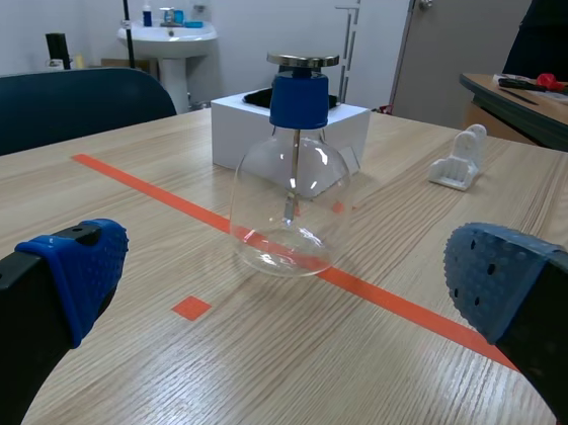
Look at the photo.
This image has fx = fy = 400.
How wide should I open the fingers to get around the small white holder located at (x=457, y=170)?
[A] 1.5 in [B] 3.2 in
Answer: A
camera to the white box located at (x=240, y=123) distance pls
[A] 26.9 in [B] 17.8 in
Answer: B
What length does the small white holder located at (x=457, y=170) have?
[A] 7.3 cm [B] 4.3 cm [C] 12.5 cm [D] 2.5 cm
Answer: A
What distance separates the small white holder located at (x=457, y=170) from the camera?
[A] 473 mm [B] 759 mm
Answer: A
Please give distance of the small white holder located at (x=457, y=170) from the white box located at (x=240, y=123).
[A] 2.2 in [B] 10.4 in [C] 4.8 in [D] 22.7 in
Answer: B
